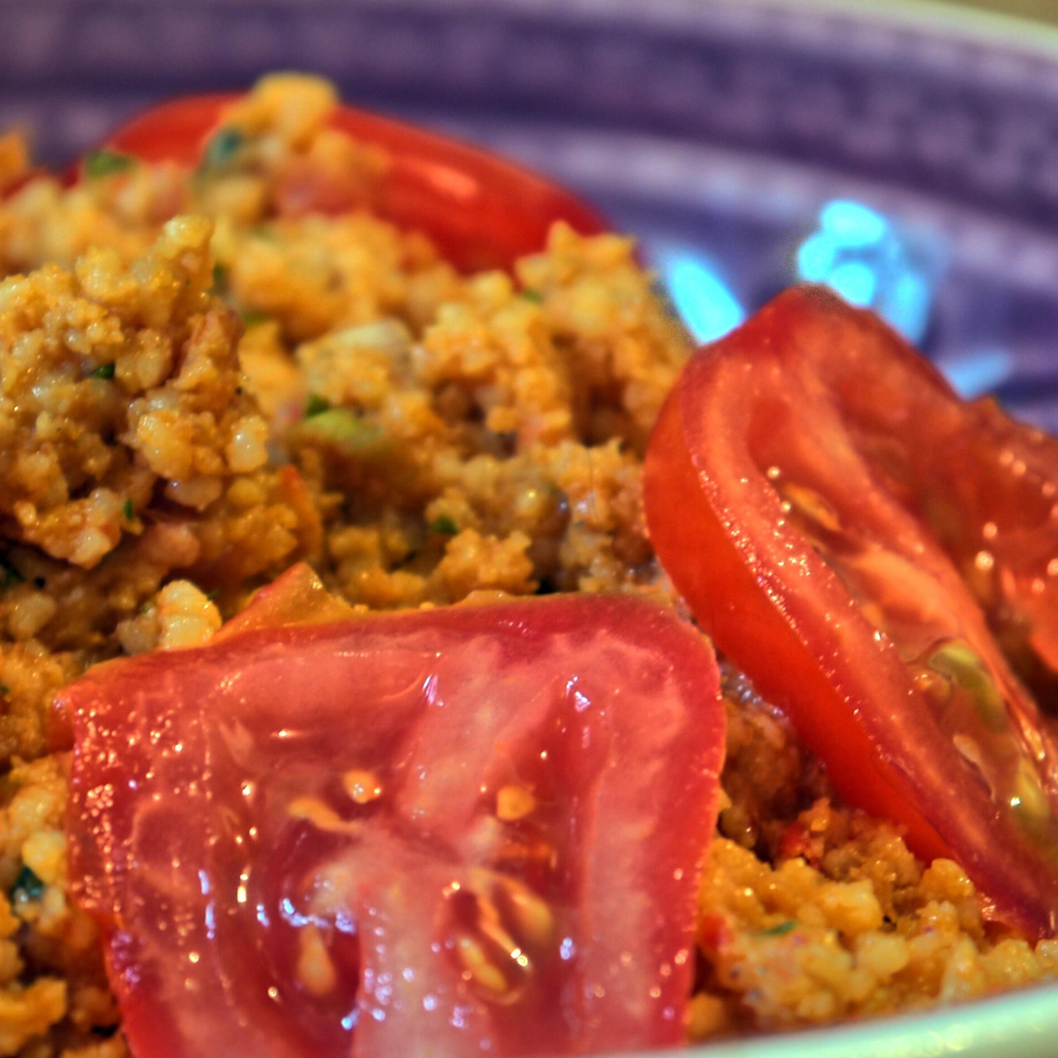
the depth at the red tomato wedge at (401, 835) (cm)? 16.4 cm
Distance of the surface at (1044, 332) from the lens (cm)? 22.0 cm
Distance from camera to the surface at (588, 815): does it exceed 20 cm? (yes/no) no
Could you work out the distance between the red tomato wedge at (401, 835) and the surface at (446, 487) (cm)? 3.2 cm
